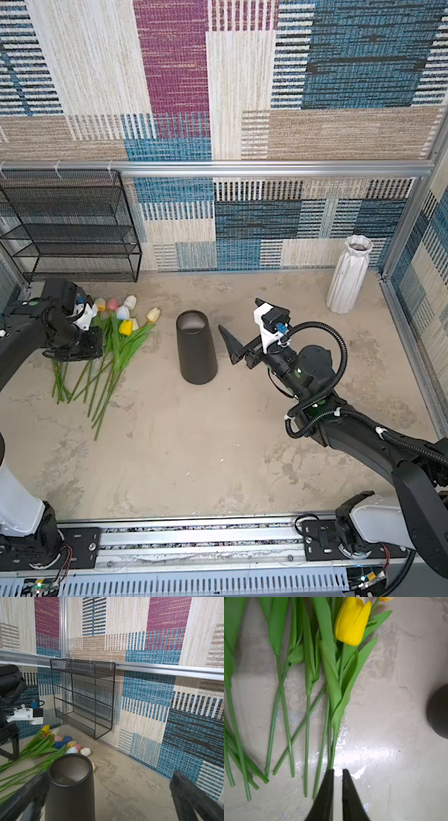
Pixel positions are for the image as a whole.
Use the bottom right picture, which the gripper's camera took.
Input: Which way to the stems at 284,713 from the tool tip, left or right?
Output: left
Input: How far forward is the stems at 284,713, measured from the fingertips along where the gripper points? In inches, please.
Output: 3.7
